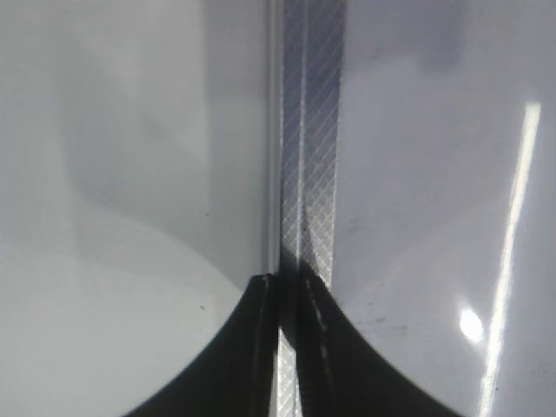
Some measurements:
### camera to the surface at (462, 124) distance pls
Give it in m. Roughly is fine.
About 0.11 m

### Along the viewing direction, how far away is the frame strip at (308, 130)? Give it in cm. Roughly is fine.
About 10 cm

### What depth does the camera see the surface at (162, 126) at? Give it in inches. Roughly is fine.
About 4 in

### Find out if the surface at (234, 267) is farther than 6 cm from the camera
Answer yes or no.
Yes

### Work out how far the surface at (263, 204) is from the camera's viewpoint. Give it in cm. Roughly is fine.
About 11 cm

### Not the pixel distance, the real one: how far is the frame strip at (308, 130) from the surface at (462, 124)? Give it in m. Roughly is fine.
About 0.04 m

